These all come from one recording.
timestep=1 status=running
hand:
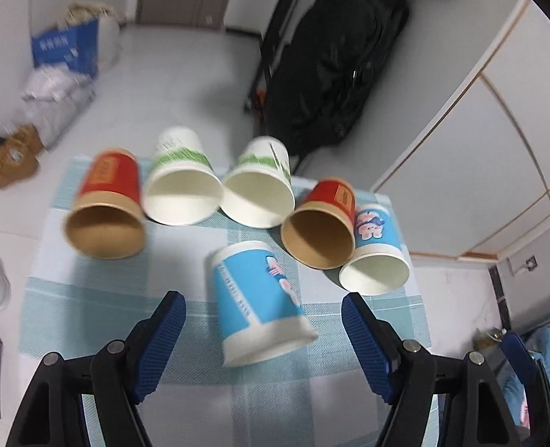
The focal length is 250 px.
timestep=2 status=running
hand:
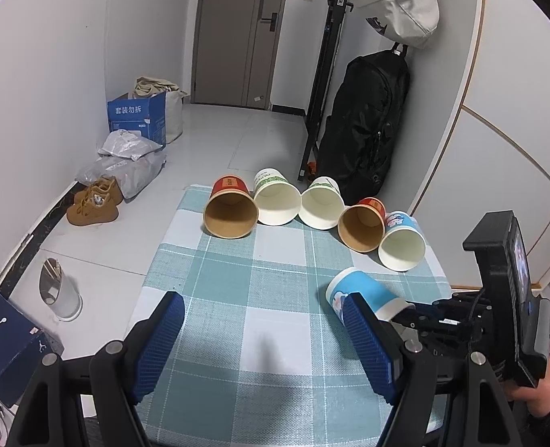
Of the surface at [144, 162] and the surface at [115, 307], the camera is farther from the surface at [144, 162].
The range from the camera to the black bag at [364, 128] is 22 inches.
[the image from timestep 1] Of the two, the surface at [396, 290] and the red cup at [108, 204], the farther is the surface at [396, 290].
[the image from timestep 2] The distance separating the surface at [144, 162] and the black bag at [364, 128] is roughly 39 inches.
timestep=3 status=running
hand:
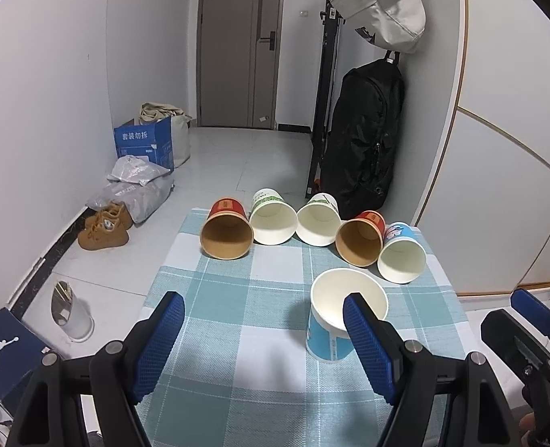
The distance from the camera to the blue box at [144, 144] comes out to 48 inches.
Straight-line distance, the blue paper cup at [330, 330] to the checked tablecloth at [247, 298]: 5 inches.
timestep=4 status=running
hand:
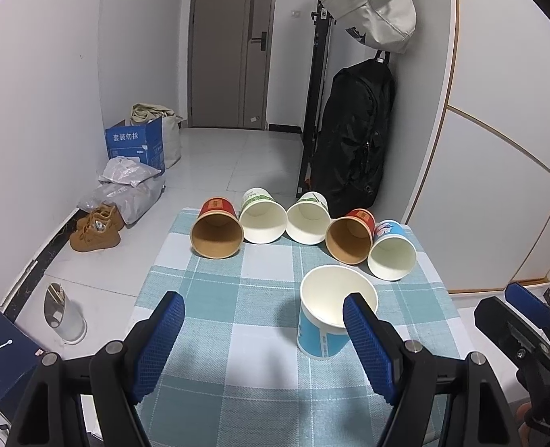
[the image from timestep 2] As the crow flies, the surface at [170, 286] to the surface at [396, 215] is 13 inches.
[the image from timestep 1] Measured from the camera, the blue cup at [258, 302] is 6 inches away.
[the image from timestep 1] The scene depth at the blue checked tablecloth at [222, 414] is 6 inches.
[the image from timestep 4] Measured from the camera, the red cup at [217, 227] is 15 inches away.
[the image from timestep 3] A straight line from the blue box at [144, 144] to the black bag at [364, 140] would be 46 inches long.
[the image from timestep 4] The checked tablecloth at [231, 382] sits 8 inches from the camera.
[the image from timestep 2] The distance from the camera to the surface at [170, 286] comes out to 10 inches.
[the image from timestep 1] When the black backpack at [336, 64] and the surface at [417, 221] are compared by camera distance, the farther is the surface at [417, 221].
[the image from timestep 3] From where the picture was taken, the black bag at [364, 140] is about 22 inches away.
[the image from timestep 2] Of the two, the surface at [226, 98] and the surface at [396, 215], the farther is the surface at [226, 98].
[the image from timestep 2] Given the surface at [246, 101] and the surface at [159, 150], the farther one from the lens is the surface at [246, 101].
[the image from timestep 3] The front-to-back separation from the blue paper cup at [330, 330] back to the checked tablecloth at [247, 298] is 4 inches.
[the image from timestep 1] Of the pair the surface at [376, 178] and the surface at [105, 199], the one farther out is the surface at [376, 178].
